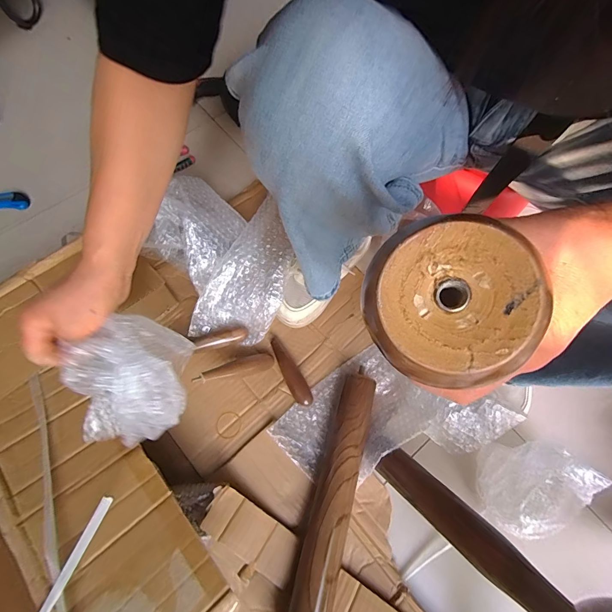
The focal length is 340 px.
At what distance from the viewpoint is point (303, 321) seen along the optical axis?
0.583 meters

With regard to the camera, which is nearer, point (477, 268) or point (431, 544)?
point (477, 268)

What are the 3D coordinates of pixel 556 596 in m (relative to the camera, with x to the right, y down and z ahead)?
(0.242, 0.281, 0.326)

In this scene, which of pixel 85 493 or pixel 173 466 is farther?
pixel 173 466

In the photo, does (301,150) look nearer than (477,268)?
No

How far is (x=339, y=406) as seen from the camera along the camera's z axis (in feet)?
1.687

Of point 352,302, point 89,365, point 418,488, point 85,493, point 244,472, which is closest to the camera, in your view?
point 89,365

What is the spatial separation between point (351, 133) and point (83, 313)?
27.4 cm

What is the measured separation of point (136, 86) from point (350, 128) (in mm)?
232

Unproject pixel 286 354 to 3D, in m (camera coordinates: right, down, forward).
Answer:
(-0.034, 0.083, 0.576)

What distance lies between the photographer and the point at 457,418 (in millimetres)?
449

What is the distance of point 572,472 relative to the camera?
38.1 centimetres

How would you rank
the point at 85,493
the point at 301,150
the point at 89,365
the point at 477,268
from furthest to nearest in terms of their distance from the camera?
1. the point at 85,493
2. the point at 89,365
3. the point at 301,150
4. the point at 477,268

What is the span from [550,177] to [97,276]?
46.0cm

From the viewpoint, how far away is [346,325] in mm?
597

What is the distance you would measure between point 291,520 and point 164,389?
11.59 inches

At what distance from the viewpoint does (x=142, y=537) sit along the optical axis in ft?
1.255

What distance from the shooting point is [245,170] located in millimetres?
707

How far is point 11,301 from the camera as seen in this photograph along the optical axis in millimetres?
482

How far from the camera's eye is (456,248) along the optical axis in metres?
0.127

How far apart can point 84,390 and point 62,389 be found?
0.202m

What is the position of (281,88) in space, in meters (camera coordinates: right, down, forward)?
(-0.013, -0.117, 0.182)

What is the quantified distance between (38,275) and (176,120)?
341 millimetres
